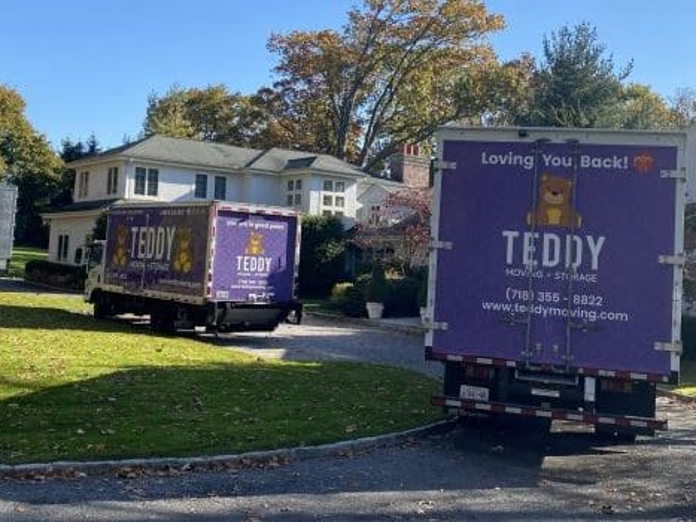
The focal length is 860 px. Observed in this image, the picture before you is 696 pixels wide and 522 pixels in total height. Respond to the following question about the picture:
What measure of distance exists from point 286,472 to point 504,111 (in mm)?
49884

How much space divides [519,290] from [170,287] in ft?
41.3

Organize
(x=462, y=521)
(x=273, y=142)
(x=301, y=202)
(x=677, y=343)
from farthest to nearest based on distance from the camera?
(x=273, y=142) > (x=301, y=202) > (x=677, y=343) > (x=462, y=521)

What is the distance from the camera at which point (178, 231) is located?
2109 centimetres

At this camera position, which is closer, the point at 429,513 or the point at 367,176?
the point at 429,513

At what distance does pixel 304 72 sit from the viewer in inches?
2327

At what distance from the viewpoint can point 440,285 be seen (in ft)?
34.5

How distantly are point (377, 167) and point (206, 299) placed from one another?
44.6 m

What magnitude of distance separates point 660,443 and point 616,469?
6.92ft

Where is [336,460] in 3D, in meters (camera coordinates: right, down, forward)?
(-0.13, 2.19, 9.43)

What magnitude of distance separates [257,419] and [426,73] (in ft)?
165

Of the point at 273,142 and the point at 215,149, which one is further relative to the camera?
the point at 273,142

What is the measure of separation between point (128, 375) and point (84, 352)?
8.46 feet

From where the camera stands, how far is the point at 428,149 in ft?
203

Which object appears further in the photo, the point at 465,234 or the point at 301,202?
the point at 301,202

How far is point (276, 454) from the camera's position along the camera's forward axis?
9132mm

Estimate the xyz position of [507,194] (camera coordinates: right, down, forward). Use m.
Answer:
(1.92, -0.80, 10.36)

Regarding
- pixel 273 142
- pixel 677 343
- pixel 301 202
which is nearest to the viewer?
pixel 677 343

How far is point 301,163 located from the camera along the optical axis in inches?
1851

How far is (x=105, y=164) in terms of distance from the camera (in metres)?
44.6

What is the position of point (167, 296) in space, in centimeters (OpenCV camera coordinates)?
(-446, 87, 2110)

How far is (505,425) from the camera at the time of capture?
12193 millimetres

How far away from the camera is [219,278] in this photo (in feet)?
65.9
